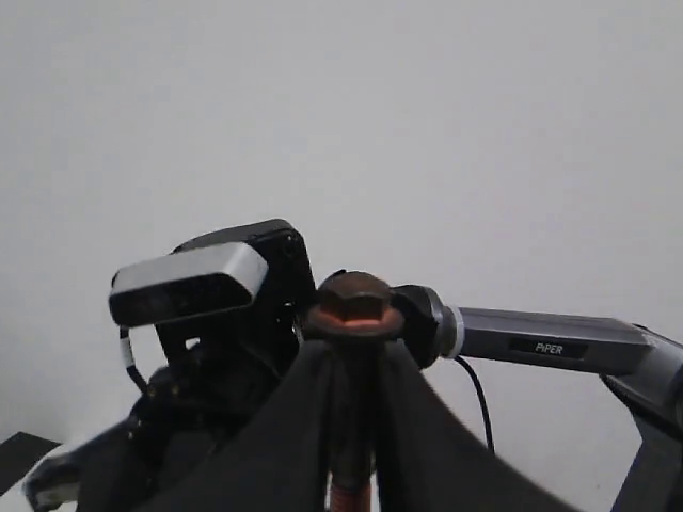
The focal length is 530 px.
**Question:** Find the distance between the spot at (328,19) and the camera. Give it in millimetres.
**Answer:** I'd estimate 647 millimetres.

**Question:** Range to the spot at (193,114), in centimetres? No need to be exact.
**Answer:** It's 68 centimetres away.

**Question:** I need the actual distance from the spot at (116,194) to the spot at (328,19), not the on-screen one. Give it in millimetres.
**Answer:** Straight line: 358 millimetres.

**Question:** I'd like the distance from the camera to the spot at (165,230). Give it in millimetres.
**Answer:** It's 712 millimetres away.

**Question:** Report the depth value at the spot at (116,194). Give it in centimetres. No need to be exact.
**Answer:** Depth: 71 centimetres.

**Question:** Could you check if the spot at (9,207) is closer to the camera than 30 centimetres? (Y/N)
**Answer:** N.

